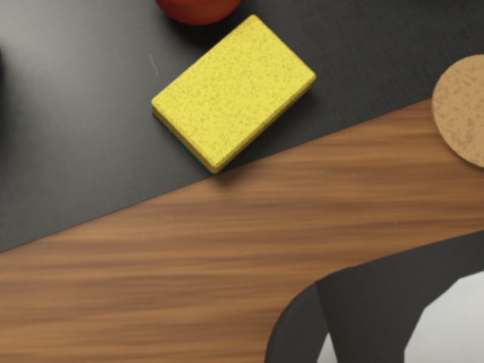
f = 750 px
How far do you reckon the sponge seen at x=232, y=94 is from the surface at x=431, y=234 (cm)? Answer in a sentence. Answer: Taking depth into account, the sponge seen at x=232, y=94 and the surface at x=431, y=234 are 16.3 centimetres apart.
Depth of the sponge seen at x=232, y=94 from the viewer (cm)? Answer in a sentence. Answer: The distance between the lens and the sponge seen at x=232, y=94 is 48.8 centimetres.
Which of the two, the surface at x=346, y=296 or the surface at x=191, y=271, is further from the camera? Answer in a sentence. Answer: Of the surface at x=346, y=296 and the surface at x=191, y=271, the camera is farther from the surface at x=191, y=271.
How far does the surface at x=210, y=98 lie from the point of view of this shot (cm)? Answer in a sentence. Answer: The surface at x=210, y=98 lies at roughly 48.5 centimetres from the camera.
